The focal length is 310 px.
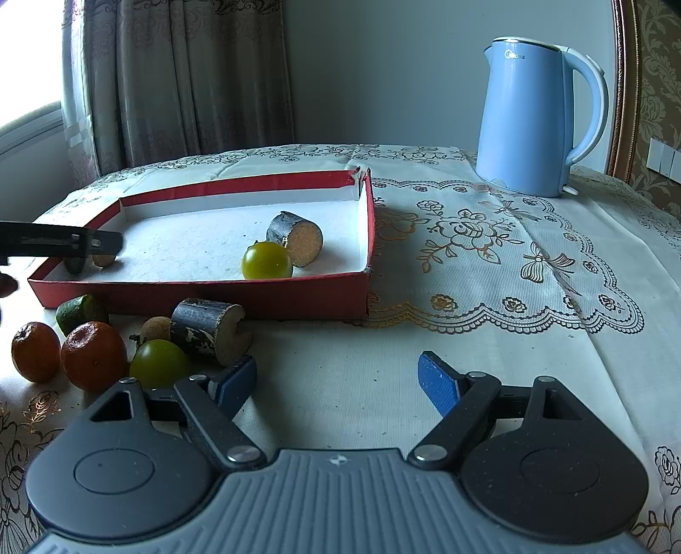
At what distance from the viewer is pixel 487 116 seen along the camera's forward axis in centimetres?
38.9

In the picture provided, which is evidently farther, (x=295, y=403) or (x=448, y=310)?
(x=448, y=310)

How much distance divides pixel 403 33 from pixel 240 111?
68.3 cm

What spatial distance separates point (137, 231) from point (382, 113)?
100.8cm

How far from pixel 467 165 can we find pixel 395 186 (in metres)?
0.174

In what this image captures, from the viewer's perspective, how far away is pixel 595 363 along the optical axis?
0.469 feet

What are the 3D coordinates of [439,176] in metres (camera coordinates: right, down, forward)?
(0.143, -0.149, 0.412)

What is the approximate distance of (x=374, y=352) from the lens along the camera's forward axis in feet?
0.563

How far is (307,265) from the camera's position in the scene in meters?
0.239

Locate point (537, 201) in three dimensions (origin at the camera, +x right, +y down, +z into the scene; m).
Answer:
(0.268, -0.110, 0.356)

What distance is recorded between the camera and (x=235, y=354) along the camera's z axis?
163mm

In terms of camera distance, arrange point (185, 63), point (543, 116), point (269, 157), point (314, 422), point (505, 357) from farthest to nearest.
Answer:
point (185, 63), point (269, 157), point (543, 116), point (505, 357), point (314, 422)

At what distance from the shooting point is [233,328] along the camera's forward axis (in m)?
0.160

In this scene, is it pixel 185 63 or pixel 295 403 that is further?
pixel 185 63

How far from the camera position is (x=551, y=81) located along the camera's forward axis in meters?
0.284

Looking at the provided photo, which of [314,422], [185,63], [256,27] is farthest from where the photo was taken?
[256,27]

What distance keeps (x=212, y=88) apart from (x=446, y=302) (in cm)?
104.5

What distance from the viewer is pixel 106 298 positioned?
7.26 inches

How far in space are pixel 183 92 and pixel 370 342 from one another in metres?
1.009

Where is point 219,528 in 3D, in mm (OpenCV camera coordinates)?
(-18, 38, 36)

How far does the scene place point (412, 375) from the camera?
0.157 m

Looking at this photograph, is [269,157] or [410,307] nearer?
[410,307]

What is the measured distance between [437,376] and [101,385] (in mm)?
175
